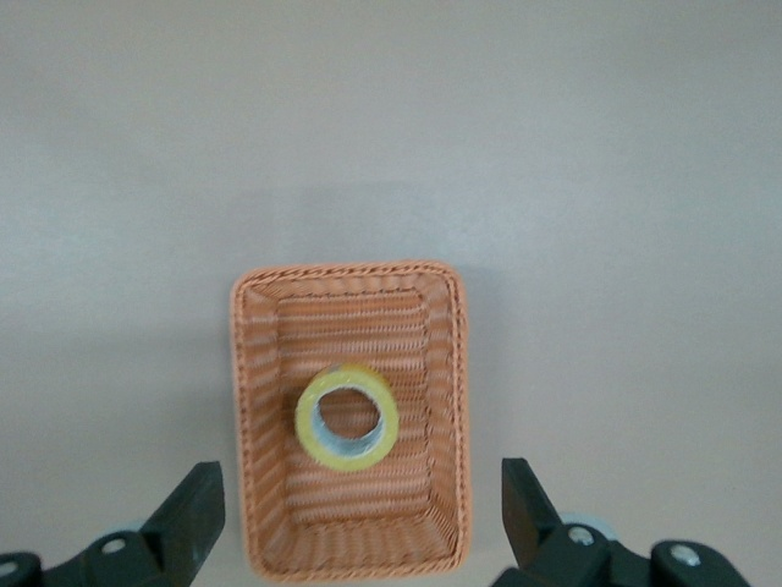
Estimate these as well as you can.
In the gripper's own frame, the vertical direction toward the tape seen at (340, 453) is down.
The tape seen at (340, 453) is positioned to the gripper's left.
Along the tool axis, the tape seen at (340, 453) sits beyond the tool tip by 343 millimetres.
